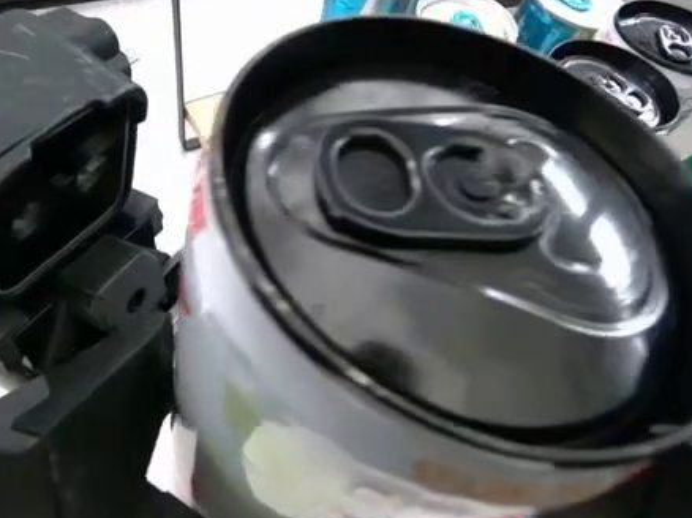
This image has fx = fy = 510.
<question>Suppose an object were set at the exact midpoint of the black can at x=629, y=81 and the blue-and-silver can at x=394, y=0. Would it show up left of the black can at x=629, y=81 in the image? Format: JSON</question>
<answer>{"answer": "yes"}</answer>
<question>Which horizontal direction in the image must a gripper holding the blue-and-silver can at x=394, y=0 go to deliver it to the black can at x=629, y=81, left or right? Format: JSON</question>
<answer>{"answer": "right"}</answer>
